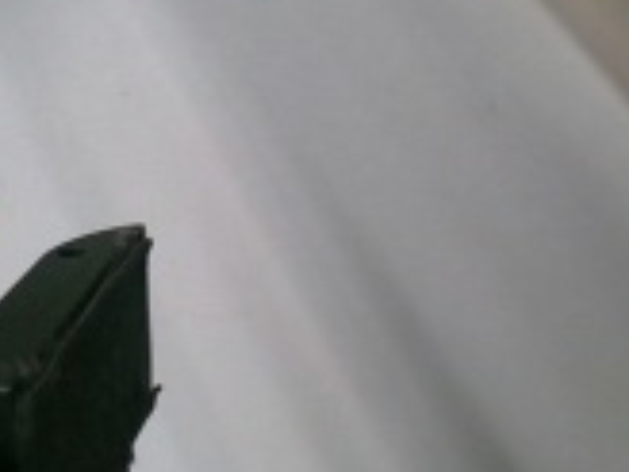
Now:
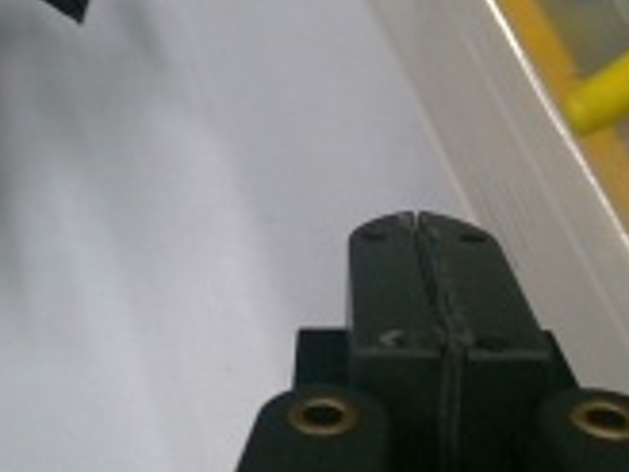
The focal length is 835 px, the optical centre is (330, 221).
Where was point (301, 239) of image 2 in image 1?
out of view
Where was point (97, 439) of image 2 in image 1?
out of view
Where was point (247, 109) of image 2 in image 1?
out of view
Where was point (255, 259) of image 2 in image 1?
out of view
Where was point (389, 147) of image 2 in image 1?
out of view
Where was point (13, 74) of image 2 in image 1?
out of view
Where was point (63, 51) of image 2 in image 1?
out of view
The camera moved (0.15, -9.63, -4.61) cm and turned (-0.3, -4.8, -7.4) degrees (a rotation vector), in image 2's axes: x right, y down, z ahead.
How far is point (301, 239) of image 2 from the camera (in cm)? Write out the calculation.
Match in image 1: out of view, so can't triangulate
Depth ≈ 31.1 cm
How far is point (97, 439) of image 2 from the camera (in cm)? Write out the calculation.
Match in image 1: out of view, so can't triangulate
Depth ≈ 28.4 cm
